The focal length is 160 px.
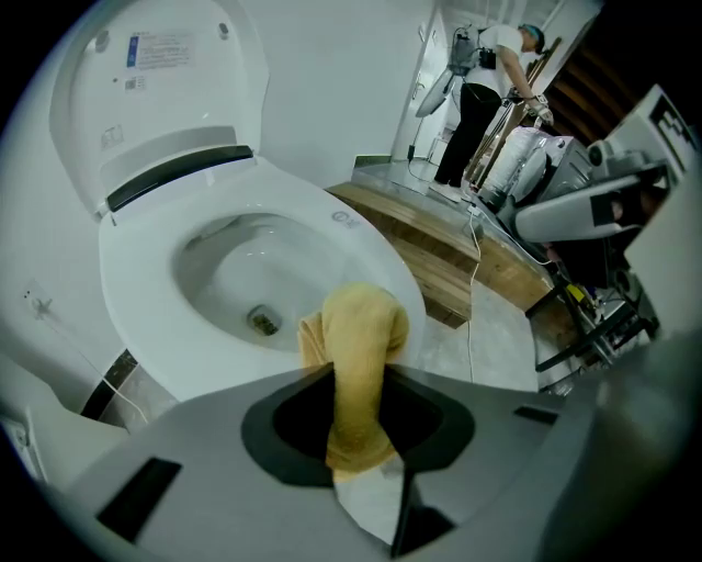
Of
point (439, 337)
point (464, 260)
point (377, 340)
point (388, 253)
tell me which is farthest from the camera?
point (464, 260)

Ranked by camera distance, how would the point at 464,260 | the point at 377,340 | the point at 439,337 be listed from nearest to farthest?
the point at 377,340, the point at 439,337, the point at 464,260

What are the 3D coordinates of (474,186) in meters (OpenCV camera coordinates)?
(1.937, -1.521, 2.016)

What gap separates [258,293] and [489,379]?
0.950 m

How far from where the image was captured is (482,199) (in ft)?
5.214

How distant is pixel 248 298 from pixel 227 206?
23.1 centimetres

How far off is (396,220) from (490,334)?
800 mm

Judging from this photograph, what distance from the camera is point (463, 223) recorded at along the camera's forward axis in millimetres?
952

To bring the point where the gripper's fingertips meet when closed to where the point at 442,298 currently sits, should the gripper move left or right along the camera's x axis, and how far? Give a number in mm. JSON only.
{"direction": "right", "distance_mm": 391}

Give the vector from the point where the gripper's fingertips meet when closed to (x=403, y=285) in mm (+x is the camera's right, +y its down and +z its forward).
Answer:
(56, -50, 87)

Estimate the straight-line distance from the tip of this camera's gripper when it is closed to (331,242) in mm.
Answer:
182

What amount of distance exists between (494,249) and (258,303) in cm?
120.2

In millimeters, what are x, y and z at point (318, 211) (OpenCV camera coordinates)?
(-53, -119, 260)

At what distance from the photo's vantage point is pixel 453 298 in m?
0.677

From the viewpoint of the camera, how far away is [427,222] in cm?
91.0

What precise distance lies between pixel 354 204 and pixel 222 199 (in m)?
0.796

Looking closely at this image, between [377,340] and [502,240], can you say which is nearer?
[377,340]

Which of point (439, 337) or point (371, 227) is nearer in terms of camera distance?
point (371, 227)

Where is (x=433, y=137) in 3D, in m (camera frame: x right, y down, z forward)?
(2.098, -3.676, 3.117)

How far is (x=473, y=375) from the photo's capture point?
545 mm

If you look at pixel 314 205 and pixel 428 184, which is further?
pixel 428 184

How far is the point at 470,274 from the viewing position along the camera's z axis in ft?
2.675

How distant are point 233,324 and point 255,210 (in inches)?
10.54

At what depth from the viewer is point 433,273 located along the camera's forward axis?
0.755 meters

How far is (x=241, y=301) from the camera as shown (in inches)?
14.54

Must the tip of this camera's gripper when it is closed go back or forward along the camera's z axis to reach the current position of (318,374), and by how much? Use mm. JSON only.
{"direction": "back", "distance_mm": 32}

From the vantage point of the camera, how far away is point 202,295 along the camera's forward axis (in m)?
0.277
